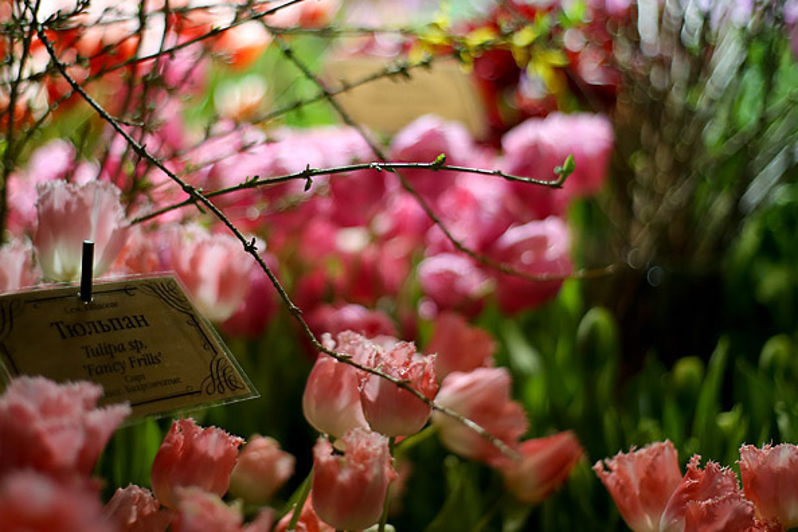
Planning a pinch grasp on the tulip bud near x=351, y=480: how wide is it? 4.0 centimetres.
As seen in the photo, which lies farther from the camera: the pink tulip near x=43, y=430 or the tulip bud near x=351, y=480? The tulip bud.
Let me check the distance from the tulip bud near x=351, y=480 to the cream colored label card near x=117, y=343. 14.9 centimetres.
